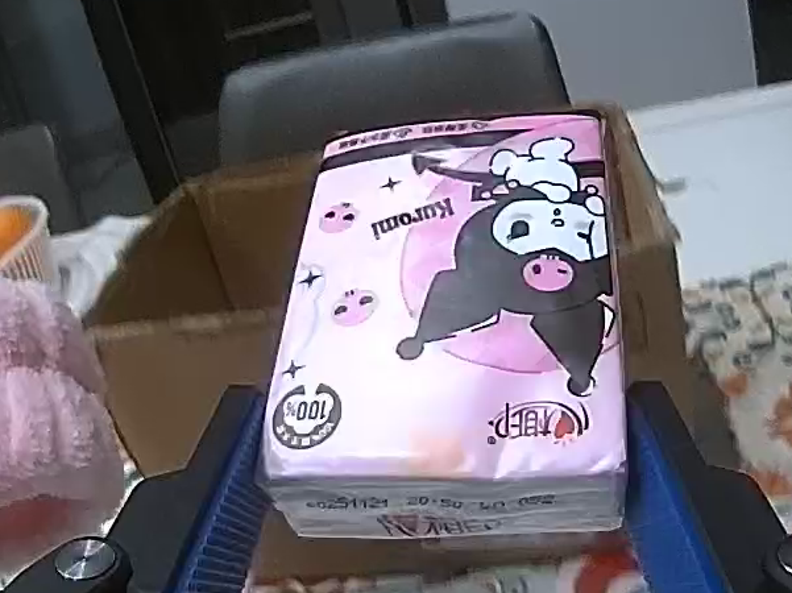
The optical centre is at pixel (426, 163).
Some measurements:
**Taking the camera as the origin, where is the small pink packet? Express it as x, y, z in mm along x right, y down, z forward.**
(1, 27, 105)

